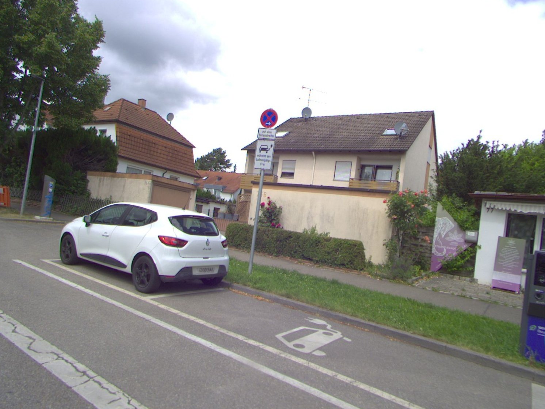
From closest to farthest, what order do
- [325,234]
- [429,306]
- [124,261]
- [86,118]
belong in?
[124,261] < [429,306] < [325,234] < [86,118]

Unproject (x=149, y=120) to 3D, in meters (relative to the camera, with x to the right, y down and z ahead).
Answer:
(-10.90, -7.16, 32.76)

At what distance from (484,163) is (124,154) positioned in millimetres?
24199

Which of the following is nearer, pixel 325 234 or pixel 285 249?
pixel 285 249

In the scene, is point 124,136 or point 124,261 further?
point 124,136

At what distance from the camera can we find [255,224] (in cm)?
1441

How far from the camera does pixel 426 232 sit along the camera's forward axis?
1197 centimetres

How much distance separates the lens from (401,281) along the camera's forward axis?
952 centimetres

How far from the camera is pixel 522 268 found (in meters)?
9.78

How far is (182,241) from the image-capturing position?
6.07 m

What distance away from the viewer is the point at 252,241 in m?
12.5

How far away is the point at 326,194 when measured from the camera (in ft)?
42.1

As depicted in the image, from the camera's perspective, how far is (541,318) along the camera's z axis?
4.60 m

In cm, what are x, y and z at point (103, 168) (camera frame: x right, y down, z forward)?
(-1043, -212, 2270)

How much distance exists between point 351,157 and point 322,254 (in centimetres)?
1405

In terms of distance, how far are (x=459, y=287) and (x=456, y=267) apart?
165 cm

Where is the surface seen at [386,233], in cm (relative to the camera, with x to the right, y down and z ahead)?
(367, 90, 1148)

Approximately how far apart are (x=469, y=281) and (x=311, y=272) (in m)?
5.08

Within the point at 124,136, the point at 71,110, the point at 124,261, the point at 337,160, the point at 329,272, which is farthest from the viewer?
the point at 124,136

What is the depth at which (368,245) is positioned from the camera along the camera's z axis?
1175 cm

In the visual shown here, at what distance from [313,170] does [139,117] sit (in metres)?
16.6

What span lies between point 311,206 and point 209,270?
7144 mm
